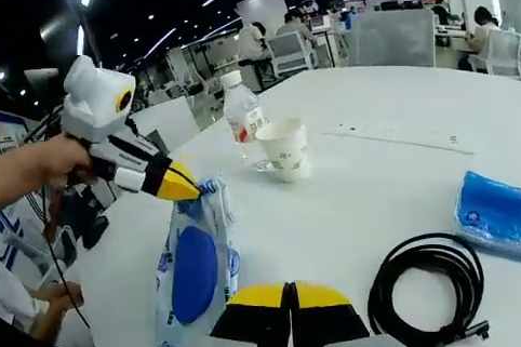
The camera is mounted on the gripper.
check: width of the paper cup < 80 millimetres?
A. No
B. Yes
B
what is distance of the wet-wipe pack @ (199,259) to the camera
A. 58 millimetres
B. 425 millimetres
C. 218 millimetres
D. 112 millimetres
C
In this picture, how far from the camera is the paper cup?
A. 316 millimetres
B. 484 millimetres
A
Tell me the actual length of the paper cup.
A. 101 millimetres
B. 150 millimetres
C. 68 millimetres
A
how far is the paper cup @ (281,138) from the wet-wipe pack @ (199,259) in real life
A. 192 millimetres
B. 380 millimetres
A
